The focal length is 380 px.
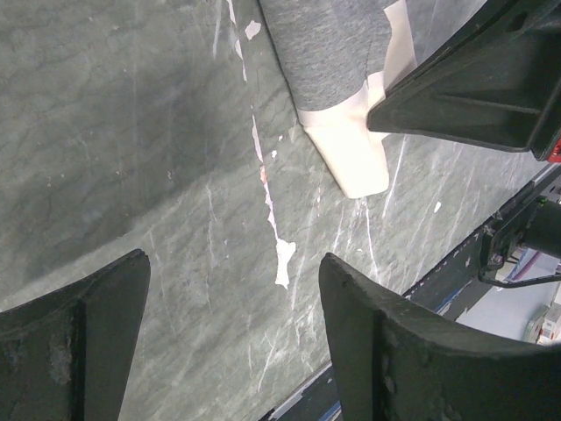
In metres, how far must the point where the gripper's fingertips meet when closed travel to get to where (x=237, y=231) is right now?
0.05

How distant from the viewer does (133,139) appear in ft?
0.48

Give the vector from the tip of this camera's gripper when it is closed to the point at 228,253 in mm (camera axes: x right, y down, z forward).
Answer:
(-9, 4, 53)

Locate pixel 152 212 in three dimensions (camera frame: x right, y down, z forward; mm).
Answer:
(-57, 1, 163)

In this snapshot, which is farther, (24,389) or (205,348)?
(205,348)

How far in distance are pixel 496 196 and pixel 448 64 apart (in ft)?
0.95

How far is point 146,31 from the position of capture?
137 mm

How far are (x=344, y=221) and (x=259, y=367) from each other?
0.12 metres

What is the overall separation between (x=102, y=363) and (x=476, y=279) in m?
0.47

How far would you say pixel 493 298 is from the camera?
1.833ft

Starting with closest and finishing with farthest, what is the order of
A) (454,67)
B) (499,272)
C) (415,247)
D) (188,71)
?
(188,71), (454,67), (415,247), (499,272)

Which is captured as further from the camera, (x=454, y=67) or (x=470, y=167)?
(x=470, y=167)

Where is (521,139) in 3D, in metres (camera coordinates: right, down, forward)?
(0.120, -0.036, 0.199)

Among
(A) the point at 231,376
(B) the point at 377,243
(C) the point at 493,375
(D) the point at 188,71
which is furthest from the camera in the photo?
(B) the point at 377,243

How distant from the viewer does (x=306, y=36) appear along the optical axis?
16.2cm

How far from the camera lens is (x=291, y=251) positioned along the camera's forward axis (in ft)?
0.77

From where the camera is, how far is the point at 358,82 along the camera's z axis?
19.4cm

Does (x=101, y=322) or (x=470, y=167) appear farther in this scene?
(x=470, y=167)

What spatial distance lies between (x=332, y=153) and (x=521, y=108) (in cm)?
9.1

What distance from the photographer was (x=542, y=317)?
85.4cm

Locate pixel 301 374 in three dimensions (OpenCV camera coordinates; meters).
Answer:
(0.016, 0.127, 0.296)

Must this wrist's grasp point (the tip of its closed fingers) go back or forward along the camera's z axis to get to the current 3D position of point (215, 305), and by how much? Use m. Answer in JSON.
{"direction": "forward", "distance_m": 0.060}

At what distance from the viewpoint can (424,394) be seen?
2.49 inches

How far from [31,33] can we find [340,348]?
138 mm

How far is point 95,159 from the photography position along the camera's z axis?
0.14 meters

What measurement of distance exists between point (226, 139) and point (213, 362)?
135mm

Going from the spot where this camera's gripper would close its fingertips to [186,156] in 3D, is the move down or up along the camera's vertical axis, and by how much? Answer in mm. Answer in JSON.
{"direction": "up", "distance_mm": 42}
